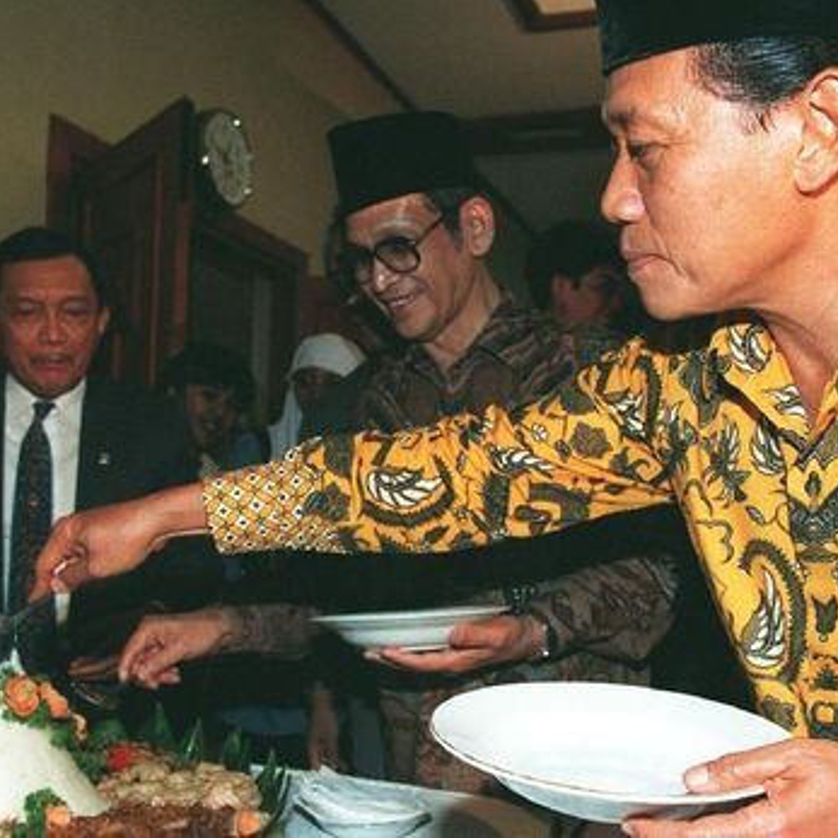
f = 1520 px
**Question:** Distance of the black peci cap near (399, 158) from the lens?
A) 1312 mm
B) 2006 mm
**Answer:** B)

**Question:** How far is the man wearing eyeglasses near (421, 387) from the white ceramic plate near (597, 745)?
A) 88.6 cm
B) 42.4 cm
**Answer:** A)

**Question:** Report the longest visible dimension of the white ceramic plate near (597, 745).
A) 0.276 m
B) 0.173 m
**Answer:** A)

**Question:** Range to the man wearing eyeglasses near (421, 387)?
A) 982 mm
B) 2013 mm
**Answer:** B)

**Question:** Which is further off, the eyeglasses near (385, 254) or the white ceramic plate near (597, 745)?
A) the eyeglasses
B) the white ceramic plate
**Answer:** A)

